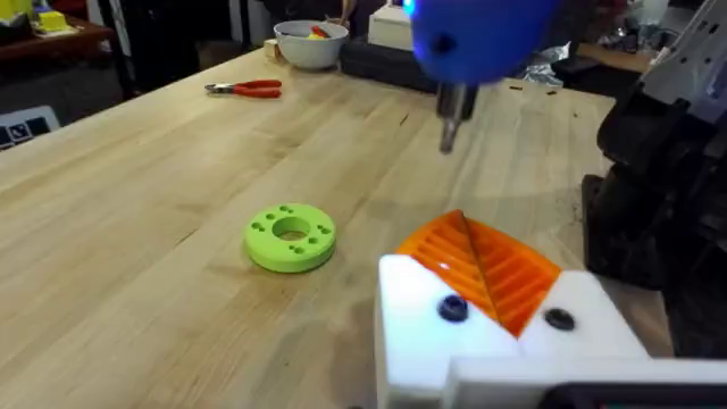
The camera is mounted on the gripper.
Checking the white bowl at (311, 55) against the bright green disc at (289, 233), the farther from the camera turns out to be the white bowl.
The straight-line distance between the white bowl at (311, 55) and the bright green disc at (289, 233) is 51 cm.
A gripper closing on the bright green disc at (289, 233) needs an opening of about 9 cm.
